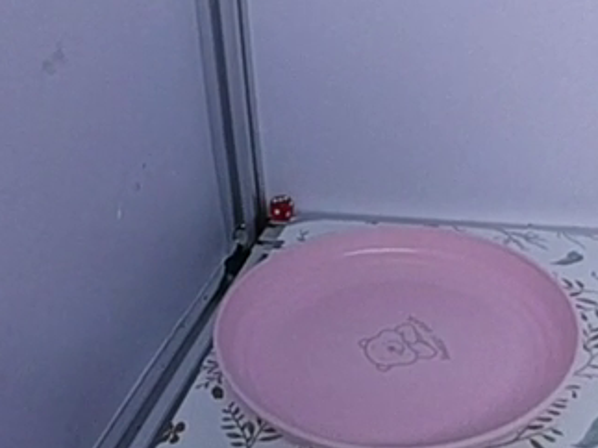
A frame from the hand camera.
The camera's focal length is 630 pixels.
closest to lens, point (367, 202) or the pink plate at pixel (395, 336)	pink plate at pixel (395, 336)
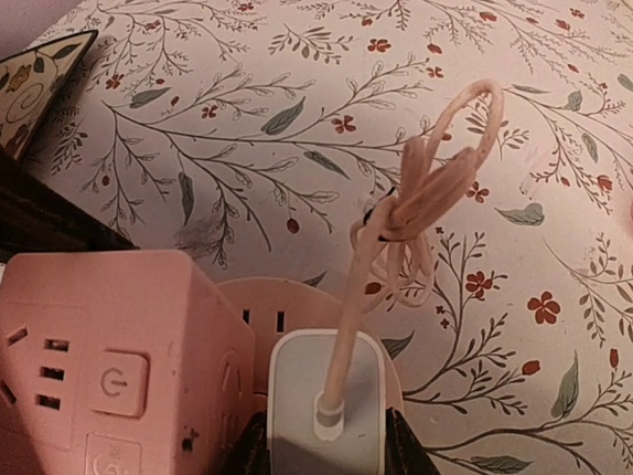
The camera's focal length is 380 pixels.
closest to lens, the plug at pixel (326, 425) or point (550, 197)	plug at pixel (326, 425)
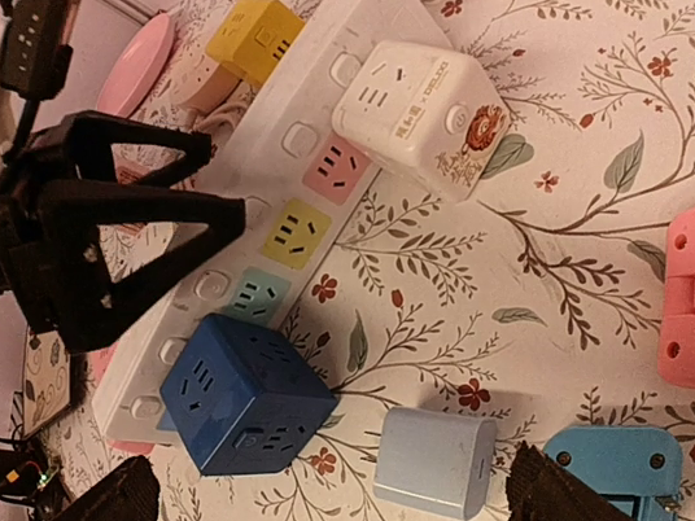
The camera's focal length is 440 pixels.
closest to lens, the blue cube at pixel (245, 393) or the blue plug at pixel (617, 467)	blue plug
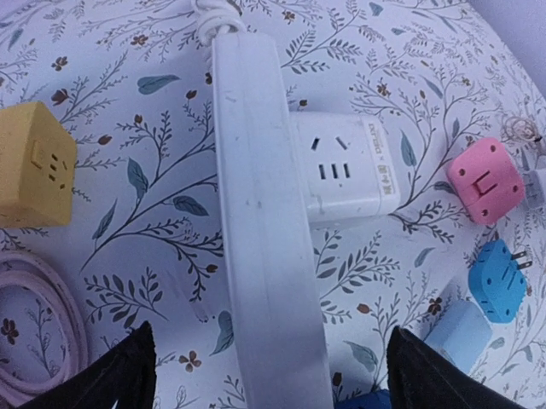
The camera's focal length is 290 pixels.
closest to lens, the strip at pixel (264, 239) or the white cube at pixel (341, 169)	strip
